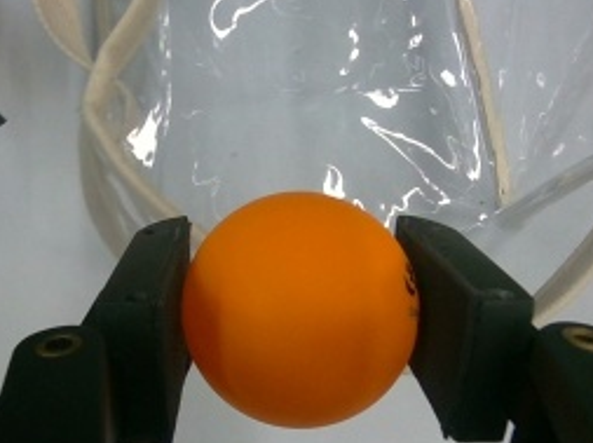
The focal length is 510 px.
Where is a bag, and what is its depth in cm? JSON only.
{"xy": [498, 111], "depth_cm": 32.5}
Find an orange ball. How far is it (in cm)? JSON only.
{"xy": [301, 305], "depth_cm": 8.5}
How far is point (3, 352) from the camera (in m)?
0.337
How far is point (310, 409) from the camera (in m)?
0.088
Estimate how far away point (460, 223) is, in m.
0.324
